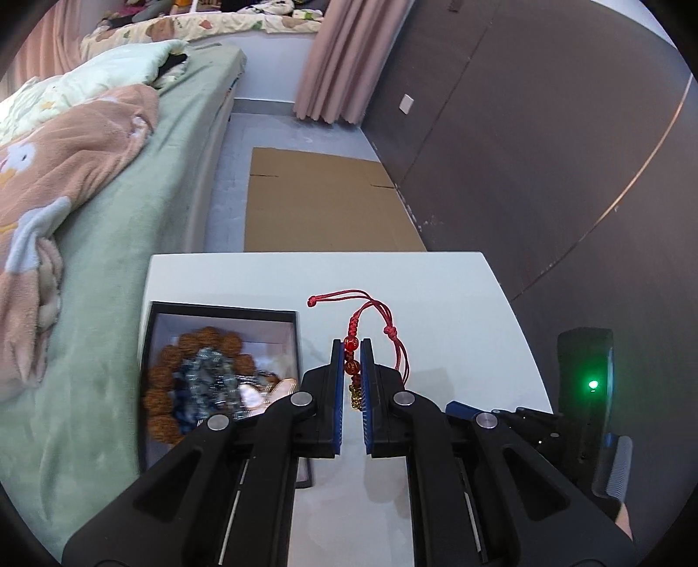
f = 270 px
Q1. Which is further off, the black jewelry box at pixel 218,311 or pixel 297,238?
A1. pixel 297,238

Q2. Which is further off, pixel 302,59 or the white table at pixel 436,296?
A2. pixel 302,59

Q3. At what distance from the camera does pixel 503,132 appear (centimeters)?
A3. 65 centimeters

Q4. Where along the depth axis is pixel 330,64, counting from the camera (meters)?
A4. 1.08 meters

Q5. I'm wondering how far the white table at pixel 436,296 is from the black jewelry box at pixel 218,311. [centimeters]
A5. 24 centimeters

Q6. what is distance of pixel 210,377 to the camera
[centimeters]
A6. 16 centimeters

